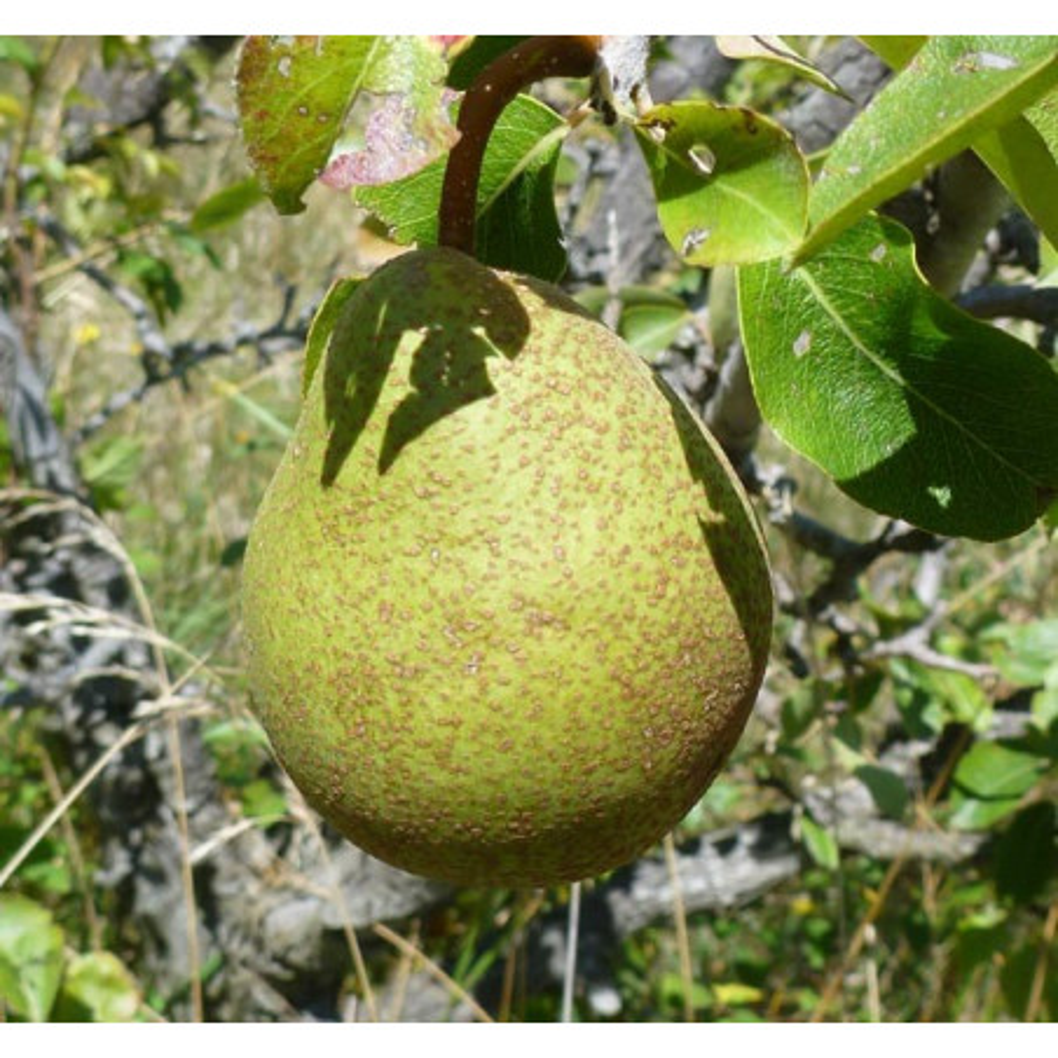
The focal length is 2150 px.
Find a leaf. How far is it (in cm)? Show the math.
Location: (497, 195)
Edge pixels: (385, 223), (553, 179)
Span in the image = √((553 - 385)² + (223 - 179)²) = 174 px
Actual span ≈ 2.8 cm
Depth = focal length · actual span / span in the image = 2150 · 2.8 / 174 = 34.6 cm
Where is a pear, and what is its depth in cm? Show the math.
Location: (497, 586)
Edge pixels: (445, 249), (548, 881)
Span in the image = √((548 - 445)² + (881 - 249)²) = 640 px
Actual span ≈ 9.3 cm
Depth = focal length · actual span / span in the image = 2150 · 9.3 / 640 = 31.2 cm
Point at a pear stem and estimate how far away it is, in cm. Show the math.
Location: (488, 115)
Edge pixels: (438, 242), (553, 38)
Span in the image = √((553 - 438)² + (242 - 38)²) = 234 px
Actual span ≈ 3.3 cm
Depth = focal length · actual span / span in the image = 2150 · 3.3 / 234 = 30.3 cm
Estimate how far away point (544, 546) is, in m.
0.305
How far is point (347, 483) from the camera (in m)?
0.318
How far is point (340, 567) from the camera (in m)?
0.313
